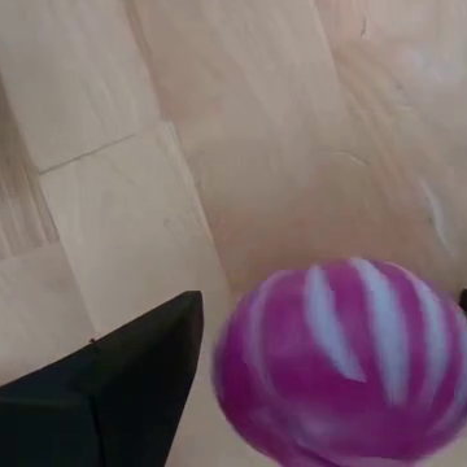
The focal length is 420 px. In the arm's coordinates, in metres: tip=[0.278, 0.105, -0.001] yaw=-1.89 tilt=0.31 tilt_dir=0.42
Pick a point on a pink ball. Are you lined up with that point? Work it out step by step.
Pink ball: at (347, 375)
Spot straight below the gripper: (330, 306)
Gap right in the picture ≈ 0.008 m
Gap up in the picture ≈ -0.002 m
Picture right, in the arm's axes = (cos(yaw), sin(yaw)) = (cos(-1.89), sin(-1.89)) = (-0.314, -0.949)
Picture up, in the arm's axes = (-sin(yaw), cos(yaw)) = (0.949, -0.314)
Move = gap right × picture right + gap up × picture up = 0.008 × (-0.314, -0.949) + (-0.002) × (0.949, -0.314) = (-0.004, -0.007) m
Goal = tip + move = (0.278, 0.105) + (-0.004, -0.007) = (0.274, 0.098) m
Length of the move = √((-0.004)² + (-0.007)²) = 0.008 m
Lined up (within 0.02 m)? 0.008 < 0.02, so yes
